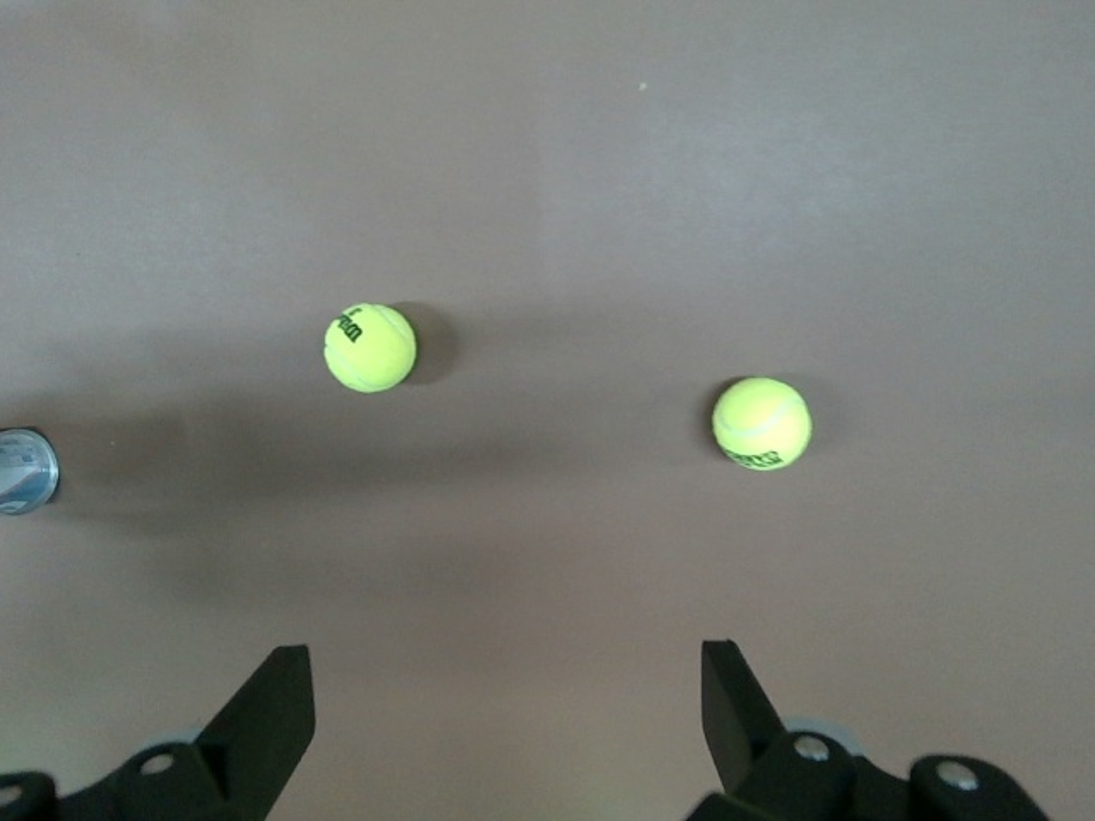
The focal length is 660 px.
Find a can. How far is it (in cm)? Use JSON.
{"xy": [28, 460], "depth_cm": 57.7}
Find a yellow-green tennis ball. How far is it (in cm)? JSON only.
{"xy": [762, 423], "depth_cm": 46.8}
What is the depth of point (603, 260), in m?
0.506
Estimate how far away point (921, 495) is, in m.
0.524
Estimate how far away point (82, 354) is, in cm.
57.4
